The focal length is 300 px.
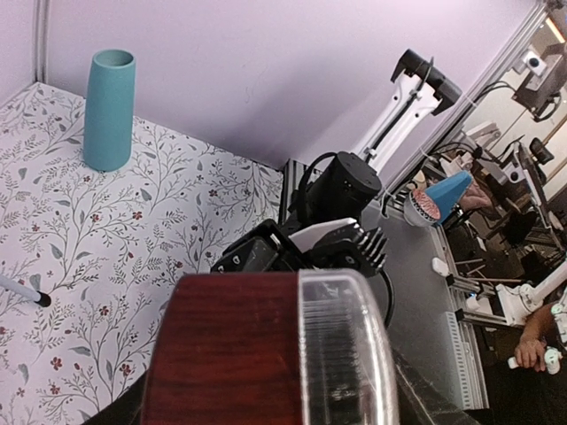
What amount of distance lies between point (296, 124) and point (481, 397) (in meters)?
0.826

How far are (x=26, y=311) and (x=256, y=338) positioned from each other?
0.427 m

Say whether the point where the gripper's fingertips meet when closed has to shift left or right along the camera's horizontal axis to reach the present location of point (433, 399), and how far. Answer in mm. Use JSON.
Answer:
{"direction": "right", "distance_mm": 37}

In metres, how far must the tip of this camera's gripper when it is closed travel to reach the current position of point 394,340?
0.547

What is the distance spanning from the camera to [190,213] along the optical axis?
535mm

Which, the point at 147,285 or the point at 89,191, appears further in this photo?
the point at 89,191

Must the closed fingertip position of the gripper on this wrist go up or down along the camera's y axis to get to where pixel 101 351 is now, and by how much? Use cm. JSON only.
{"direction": "down", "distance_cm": 13.8}

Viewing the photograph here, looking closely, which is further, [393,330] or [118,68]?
[393,330]

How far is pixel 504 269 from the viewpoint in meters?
2.516

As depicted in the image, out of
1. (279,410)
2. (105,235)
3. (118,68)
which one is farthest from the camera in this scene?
(105,235)

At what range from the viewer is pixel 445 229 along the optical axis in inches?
98.10

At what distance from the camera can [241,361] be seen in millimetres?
64

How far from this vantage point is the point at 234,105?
67.6cm

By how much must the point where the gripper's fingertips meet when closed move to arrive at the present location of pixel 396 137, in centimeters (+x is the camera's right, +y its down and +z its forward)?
(14.3, -14.0, 25.7)

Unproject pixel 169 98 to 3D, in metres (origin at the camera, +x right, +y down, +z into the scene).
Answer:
(-0.266, -0.264, 0.660)

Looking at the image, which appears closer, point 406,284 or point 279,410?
point 279,410

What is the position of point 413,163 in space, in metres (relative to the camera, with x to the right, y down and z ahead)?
(0.350, -0.120, 0.741)

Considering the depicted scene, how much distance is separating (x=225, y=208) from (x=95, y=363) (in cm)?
36.6

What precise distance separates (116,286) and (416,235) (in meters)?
0.773

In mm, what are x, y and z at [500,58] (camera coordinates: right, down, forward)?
(505, -345, 510)

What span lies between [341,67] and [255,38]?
0.637ft

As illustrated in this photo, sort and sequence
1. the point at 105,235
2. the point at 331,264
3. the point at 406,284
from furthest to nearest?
1. the point at 406,284
2. the point at 105,235
3. the point at 331,264

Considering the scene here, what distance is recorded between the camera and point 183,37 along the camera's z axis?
55.5 centimetres

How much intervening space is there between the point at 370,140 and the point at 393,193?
1.644 ft

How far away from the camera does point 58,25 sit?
50.1 cm

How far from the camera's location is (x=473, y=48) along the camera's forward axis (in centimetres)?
52.1

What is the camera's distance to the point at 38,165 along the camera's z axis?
43.8 cm
